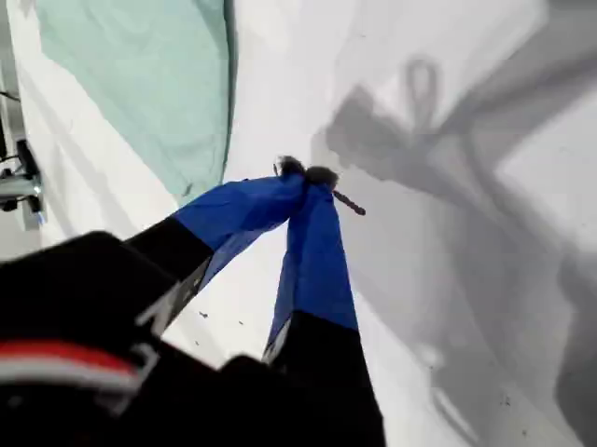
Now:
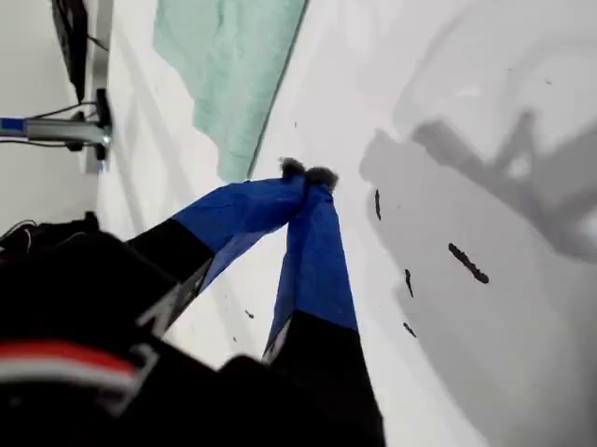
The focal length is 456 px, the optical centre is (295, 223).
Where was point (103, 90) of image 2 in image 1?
[23, 141]
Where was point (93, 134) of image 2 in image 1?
[24, 187]
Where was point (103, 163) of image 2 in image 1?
[40, 215]
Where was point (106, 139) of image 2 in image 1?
[37, 189]
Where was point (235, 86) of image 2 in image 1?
[137, 100]
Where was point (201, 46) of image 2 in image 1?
[100, 72]
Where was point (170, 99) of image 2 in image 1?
[86, 131]
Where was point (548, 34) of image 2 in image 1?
out of view
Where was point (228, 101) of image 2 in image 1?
[135, 117]
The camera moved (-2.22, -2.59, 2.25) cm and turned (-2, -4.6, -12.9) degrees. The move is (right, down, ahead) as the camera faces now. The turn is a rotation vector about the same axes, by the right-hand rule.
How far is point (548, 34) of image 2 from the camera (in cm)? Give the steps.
Same point in image 1: out of view, so can't triangulate
Depth ≈ 15.2 cm
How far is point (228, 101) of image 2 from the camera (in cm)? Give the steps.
Same point in image 1: (135, 117)
Lens distortion: small
Corrected for the turn = (135, 117) rotated by (2, 4.6, 12.9) degrees = (202, 74)
Parallax in y = 74 - 101 = -27 px
Pixels from centre = 74 - 223 = -149 px
Depth = (focal length * move down - pixels from centre * move ahead) / parallax = (456 * (-2.59) - (-149) * 2.25) / (-27) = (-1181.04 - (-335.25)) / (-27) = -845.79 / (-27) = 31.3 cm
